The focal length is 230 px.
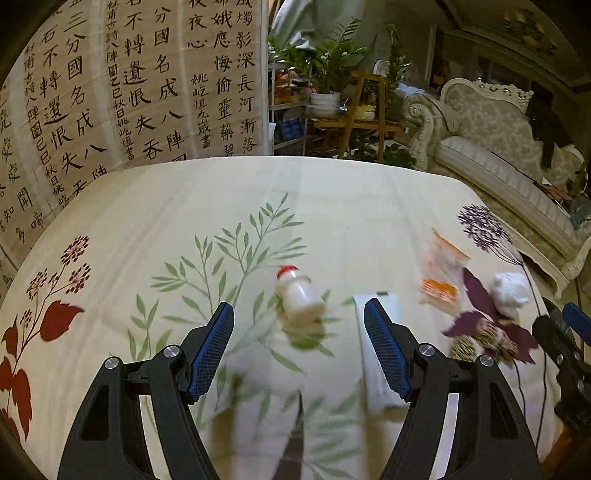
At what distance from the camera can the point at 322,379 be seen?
0.404 feet

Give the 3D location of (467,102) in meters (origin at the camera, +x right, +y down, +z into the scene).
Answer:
(1.461, -1.254, 1.229)

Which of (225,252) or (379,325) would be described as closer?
(379,325)

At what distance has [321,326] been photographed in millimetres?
150

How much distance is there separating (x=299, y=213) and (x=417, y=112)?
4.916ft

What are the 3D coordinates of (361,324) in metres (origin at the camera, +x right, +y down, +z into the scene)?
(0.045, 0.054, 0.151)

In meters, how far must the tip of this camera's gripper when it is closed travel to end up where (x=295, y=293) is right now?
0.01

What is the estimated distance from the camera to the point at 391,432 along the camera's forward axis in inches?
3.74

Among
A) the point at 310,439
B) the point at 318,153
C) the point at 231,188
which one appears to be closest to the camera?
the point at 310,439

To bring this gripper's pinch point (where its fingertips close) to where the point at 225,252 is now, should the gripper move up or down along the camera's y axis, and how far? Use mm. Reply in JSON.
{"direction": "up", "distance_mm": 31}

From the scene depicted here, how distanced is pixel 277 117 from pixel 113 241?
1215 millimetres

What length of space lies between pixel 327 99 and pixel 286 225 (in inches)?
39.44

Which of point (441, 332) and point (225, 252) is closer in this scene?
point (441, 332)

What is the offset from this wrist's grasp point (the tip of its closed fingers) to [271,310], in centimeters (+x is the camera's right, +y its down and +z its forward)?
(-1.9, 1.0, 2.7)

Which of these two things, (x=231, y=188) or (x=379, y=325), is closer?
(x=379, y=325)

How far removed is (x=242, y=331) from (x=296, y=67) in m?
1.03

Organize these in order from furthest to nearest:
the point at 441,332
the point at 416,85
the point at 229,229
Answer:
the point at 416,85 > the point at 229,229 > the point at 441,332

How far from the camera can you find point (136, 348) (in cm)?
12.4

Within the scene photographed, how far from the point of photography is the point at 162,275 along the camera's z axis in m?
0.17

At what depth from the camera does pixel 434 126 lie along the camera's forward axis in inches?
44.43

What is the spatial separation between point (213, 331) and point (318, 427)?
85 millimetres

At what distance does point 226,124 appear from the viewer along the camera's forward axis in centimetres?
77.3

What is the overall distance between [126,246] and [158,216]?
0.05 metres

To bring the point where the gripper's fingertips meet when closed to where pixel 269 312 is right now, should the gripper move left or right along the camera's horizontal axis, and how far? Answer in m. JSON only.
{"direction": "left", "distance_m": 0.021}

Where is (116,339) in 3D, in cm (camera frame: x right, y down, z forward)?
(-14.3, 7.2, 12.4)

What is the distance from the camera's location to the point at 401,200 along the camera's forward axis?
0.26 metres

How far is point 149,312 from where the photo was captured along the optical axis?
0.480 feet
